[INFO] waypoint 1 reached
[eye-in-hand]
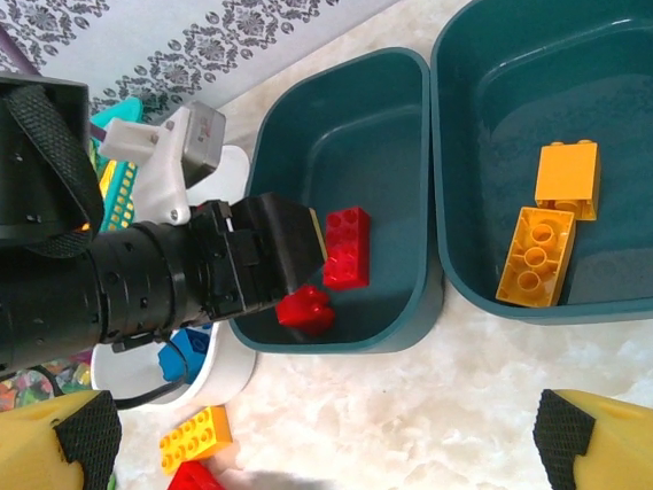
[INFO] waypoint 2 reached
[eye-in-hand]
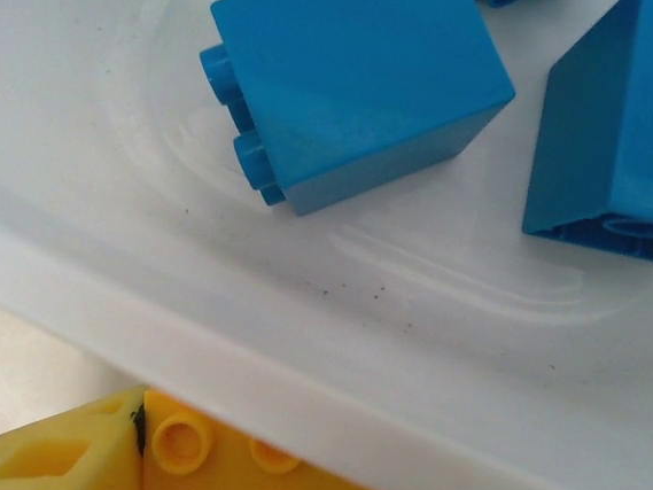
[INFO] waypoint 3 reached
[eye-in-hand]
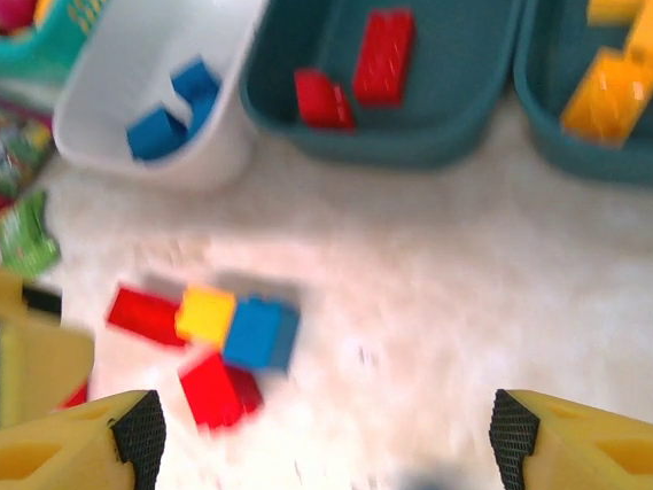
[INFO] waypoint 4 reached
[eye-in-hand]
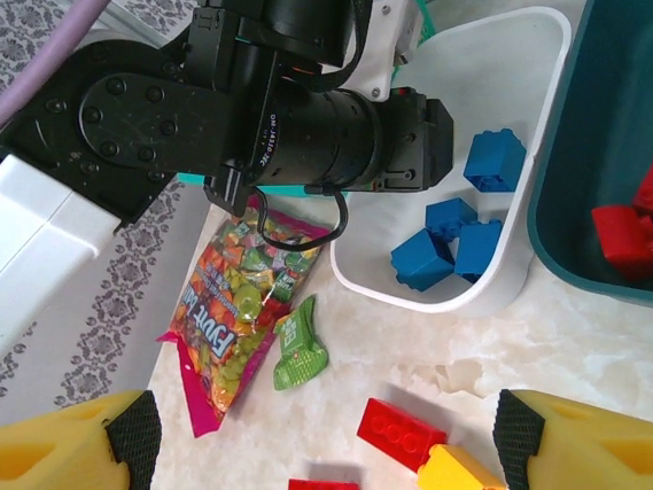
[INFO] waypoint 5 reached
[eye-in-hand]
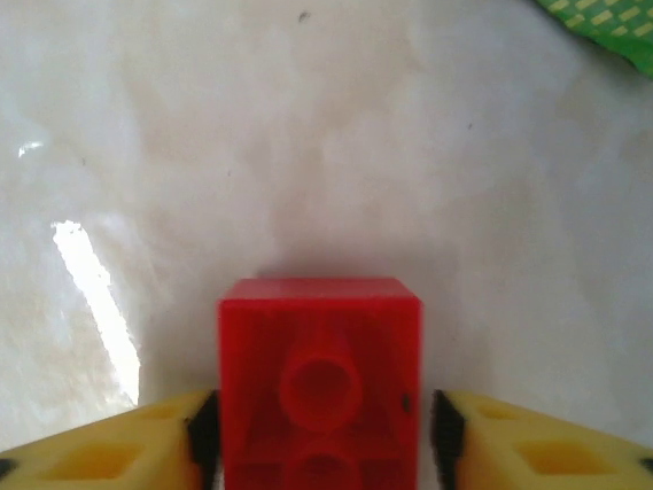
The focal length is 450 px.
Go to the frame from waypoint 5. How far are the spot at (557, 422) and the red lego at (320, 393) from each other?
0.039 m
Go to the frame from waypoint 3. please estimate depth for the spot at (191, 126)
0.341 m
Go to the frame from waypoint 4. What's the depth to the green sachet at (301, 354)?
0.456 m
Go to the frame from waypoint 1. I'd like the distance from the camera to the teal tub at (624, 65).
0.312 m
